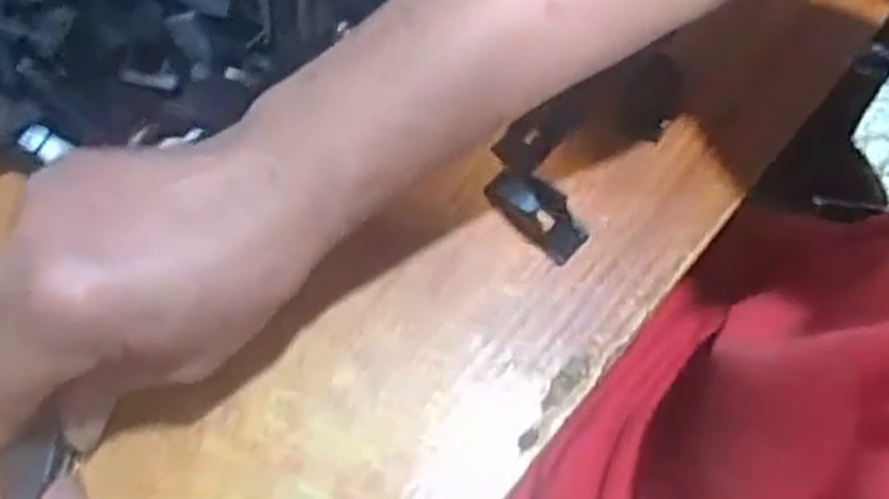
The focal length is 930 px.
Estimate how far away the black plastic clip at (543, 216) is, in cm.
37.7
